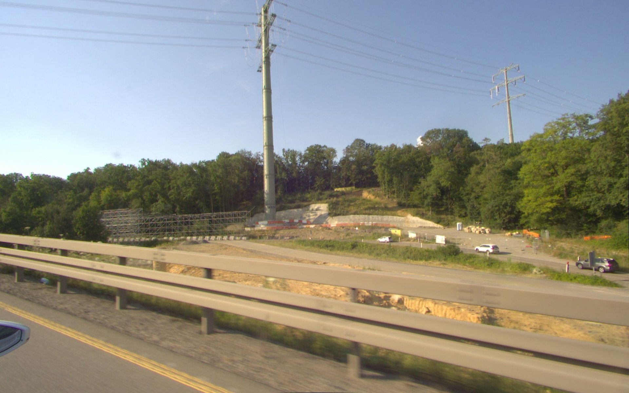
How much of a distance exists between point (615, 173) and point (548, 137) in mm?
13287

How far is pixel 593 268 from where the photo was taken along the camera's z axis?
41831 mm

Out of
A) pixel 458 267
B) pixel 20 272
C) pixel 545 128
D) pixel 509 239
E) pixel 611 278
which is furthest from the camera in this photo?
pixel 509 239

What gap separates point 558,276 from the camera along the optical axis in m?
39.3

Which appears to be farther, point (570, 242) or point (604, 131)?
point (570, 242)

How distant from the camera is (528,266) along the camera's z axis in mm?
44451

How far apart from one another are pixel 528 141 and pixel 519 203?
13603 mm

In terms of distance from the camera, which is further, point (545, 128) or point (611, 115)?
point (545, 128)

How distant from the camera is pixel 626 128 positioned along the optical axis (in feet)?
169

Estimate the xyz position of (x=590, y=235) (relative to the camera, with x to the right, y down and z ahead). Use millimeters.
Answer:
(54662, 6228, 63707)

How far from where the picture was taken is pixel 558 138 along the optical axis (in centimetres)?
6434

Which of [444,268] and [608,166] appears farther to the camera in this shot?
[608,166]

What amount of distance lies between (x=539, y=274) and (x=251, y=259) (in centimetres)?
4028

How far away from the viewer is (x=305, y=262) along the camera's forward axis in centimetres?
5176

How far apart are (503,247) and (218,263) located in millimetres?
55884

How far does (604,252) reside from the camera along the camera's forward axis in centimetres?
5148

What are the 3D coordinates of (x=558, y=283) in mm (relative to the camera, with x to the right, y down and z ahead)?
(26856, 8642, 35510)

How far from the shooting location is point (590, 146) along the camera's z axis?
60610 millimetres

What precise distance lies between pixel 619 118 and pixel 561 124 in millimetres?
15498

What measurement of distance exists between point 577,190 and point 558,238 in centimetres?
1034

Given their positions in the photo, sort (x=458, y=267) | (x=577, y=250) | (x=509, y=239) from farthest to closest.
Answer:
(x=509, y=239) > (x=577, y=250) > (x=458, y=267)

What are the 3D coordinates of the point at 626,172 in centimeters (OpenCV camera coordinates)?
(4944, -455, 5099)

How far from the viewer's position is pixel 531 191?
71031mm
